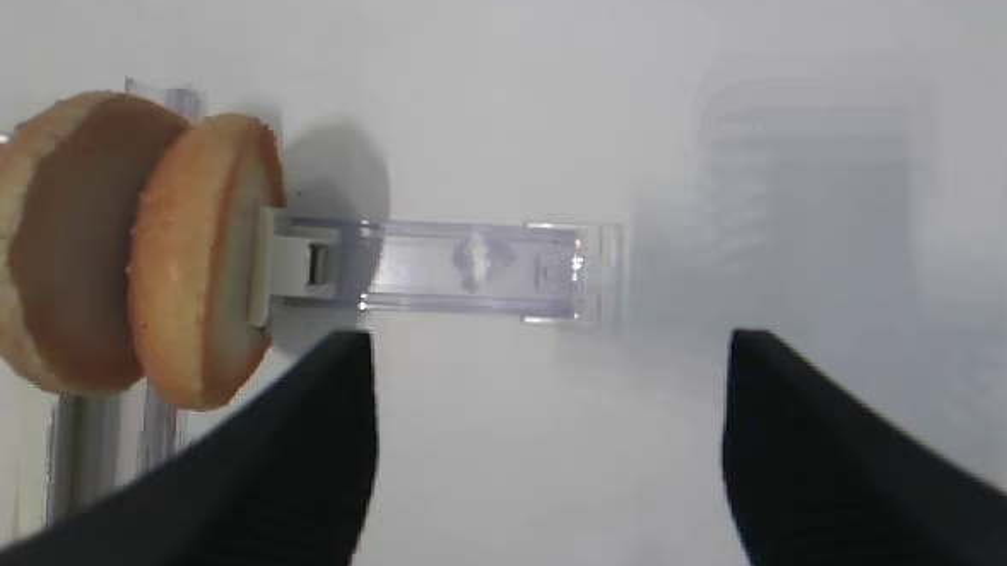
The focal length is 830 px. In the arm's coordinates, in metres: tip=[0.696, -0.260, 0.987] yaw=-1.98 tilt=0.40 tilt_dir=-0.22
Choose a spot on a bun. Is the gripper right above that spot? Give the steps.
Bun: at (199, 349)
Going straight down, the gripper lands at: (586, 287)
Offset right in the image ~ -0.105 m
Offset up in the image ~ -0.012 m
Image right, in the arm's axes = (cos(yaw), sin(yaw)) = (cos(-1.98), sin(-1.98)) = (-0.398, -0.917)
Image up, in the arm's axes = (-sin(yaw), cos(yaw)) = (0.917, -0.398)
Move = offset right * image right + offset up * image up = -0.105 * (-0.398, -0.917) + (-0.012) * (0.917, -0.398) = (0.031, 0.101) m
Target = tip + move = (0.696, -0.260) + (0.031, 0.101) = (0.727, -0.159) m
Length of the move = sqrt(0.031**2 + 0.101**2) = 0.106 m
Lined up (within 0.02 m)? 0.106 >= 0.02, so no
